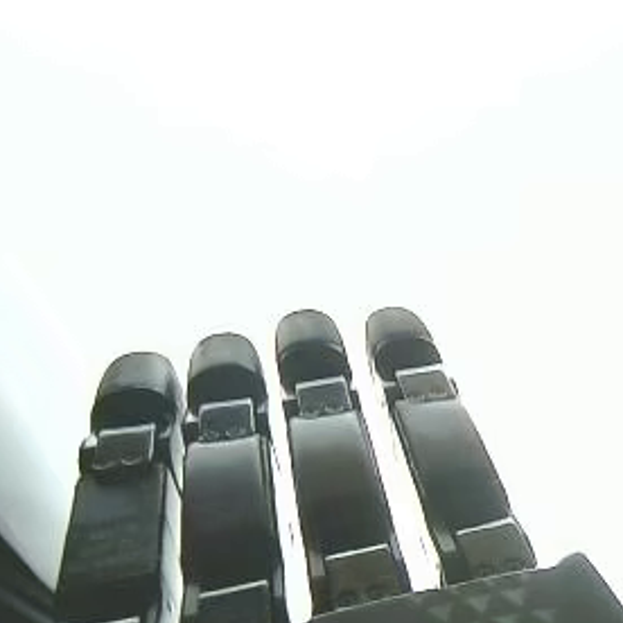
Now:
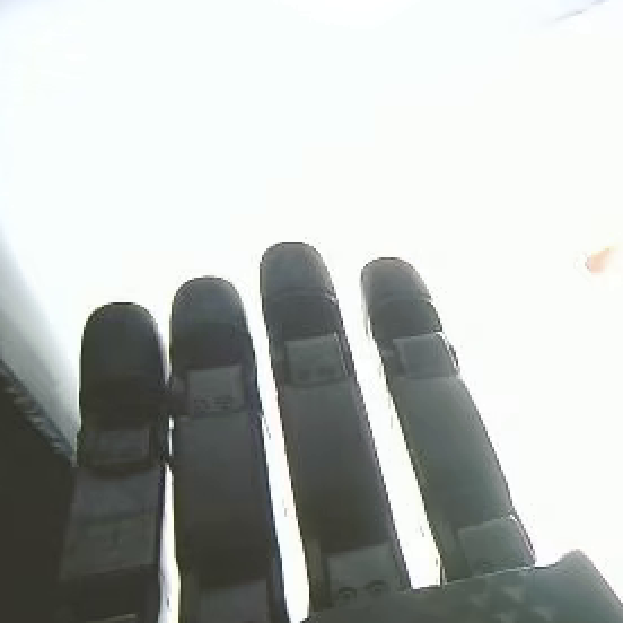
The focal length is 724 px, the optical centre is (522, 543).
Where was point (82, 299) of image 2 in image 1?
out of view
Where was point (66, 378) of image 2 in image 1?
out of view
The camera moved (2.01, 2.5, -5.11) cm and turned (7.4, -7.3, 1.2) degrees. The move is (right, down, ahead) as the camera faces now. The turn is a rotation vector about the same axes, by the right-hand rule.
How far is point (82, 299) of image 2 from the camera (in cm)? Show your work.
Same point in image 1: out of view, so can't triangulate
Estimated depth ≈ 27.9 cm
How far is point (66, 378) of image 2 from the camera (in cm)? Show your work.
Same point in image 1: out of view, so can't triangulate
Estimated depth ≈ 28.9 cm
